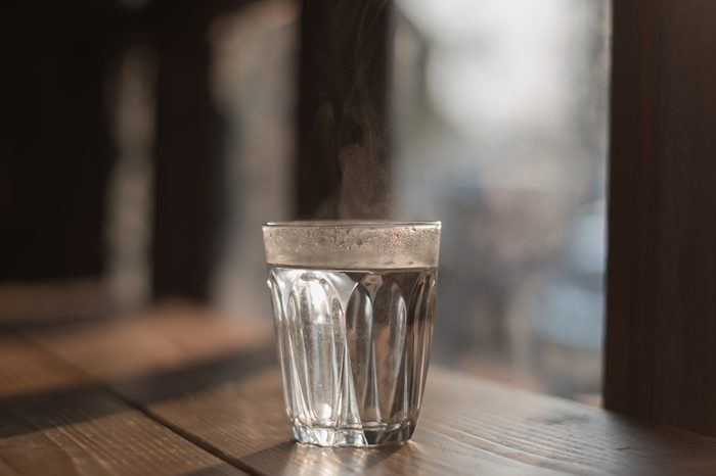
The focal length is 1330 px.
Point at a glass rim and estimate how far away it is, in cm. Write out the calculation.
Position in the image: (351, 224)
Edges: (265, 224), (441, 224)
Apparent size = 441 − 265 = 176 px
Physical size ≈ 7.4 cm
Depth = focal length × physical size / apparent size = 1330 × 7.4 / 176 = 55.9 cm
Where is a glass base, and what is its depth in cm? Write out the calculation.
Position in the image: (353, 434)
Edges: (294, 435), (414, 430)
Apparent size = √((414 − 294)² + (435 − 430)²) = 120 px
Physical size ≈ 5.1 cm
Depth = focal length × physical size / apparent size = 1330 × 5.1 / 120 = 56.5 cm
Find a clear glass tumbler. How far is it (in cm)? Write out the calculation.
Position in the image: (353, 326)
Edges: (353, 222), (353, 444)
Apparent size = 444 − 222 = 222 px
Physical size ≈ 9.3 cm
Depth = focal length × physical size / apparent size = 1330 × 9.3 / 222 = 55.7 cm
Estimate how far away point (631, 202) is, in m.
0.63
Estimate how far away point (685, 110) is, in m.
0.60
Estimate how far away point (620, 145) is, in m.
0.63
